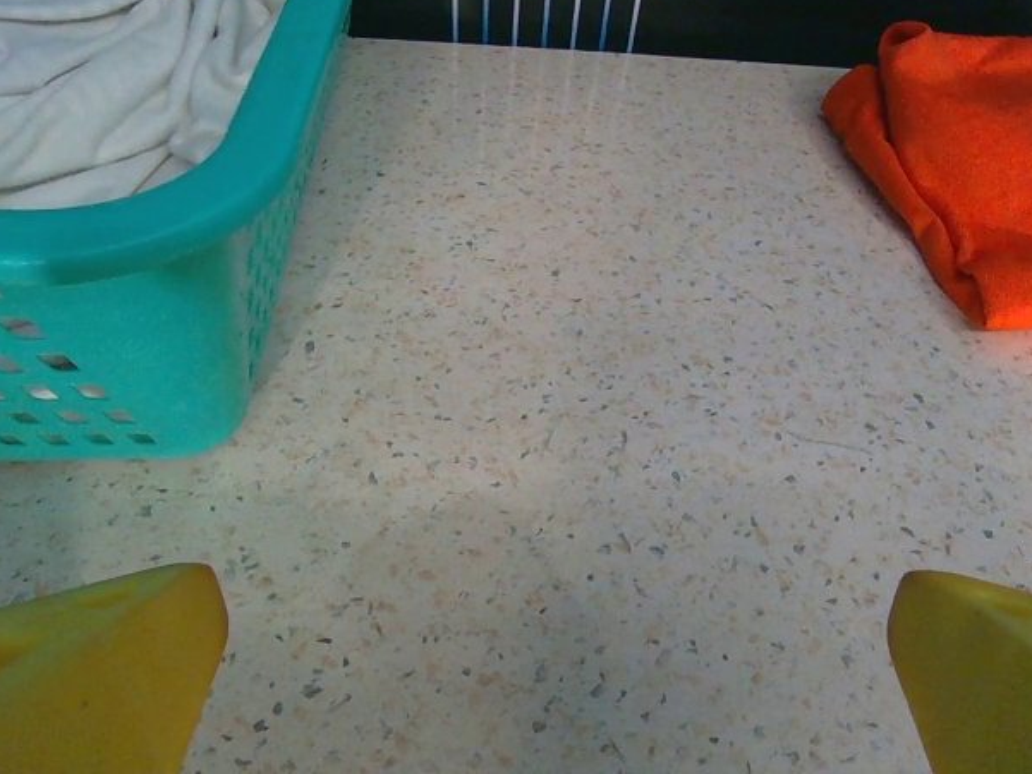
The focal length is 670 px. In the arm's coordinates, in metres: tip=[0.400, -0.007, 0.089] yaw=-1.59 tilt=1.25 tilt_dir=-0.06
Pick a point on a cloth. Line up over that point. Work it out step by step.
Cloth: pixel (98, 71)
Going straight down, the gripper lands at: (516, 754)
Gap right in the image ≈ -0.170 m
Gap up in the image ≈ 0.209 m
Image right, in the arm's axes = (cos(yaw), sin(yaw)) = (cos(-1.59), sin(-1.59)) = (-0.019, -1.000)
Image up, in the arm's axes = (-sin(yaw), cos(yaw)) = (1.000, -0.019)
Move = gap right · image right + gap up · image up = -0.170 · (-0.019, -1.000) + 0.209 · (1.000, -0.019) = (0.212, 0.166) m
Goal = tip + move = (0.400, -0.007) + (0.212, 0.166) = (0.612, 0.159) m
Distance to move = √(0.212² + 0.166²) = 0.269 m
Lined up before moving (within 0.02 m)? 0.269 ≥ 0.02, so no
